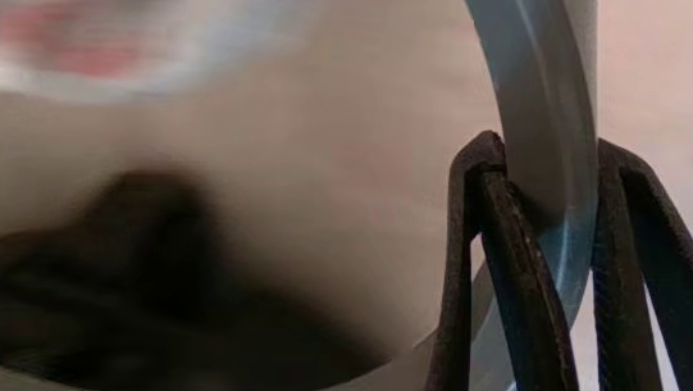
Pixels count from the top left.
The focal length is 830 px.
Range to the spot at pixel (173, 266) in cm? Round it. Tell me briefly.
69 centimetres or so.
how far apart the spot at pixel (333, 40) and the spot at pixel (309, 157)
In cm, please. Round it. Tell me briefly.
About 10 centimetres, straight-line.
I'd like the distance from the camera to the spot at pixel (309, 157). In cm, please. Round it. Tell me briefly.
About 65 centimetres from the camera.
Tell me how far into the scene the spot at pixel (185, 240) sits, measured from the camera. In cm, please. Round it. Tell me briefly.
It's about 70 centimetres away.
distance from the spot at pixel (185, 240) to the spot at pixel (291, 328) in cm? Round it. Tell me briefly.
They're about 12 centimetres apart.
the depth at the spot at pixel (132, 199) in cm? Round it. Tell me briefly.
The depth is 70 centimetres.
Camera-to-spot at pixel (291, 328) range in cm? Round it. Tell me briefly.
The spot at pixel (291, 328) sits about 73 centimetres away.
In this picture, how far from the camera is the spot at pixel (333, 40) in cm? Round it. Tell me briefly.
About 59 centimetres from the camera.
